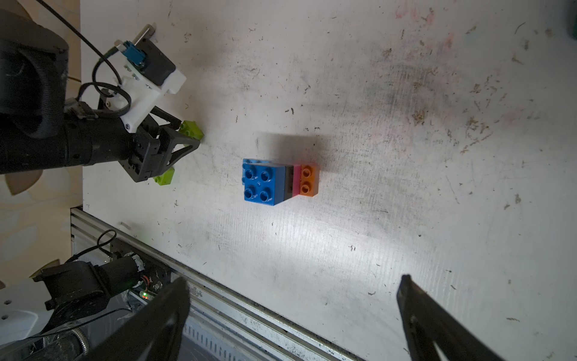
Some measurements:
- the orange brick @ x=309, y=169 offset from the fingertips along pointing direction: 136 mm.
